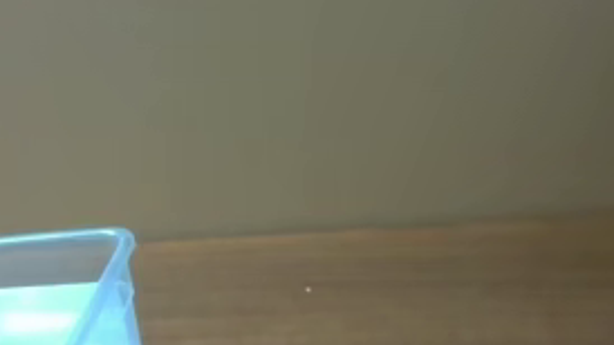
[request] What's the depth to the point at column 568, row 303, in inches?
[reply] 18.9
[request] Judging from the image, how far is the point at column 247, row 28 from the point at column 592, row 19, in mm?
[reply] 260
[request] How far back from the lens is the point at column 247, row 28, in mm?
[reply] 581
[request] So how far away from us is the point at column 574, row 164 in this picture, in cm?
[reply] 60.1
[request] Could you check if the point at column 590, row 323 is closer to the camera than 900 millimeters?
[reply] Yes.
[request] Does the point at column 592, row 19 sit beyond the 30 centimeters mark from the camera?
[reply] Yes.
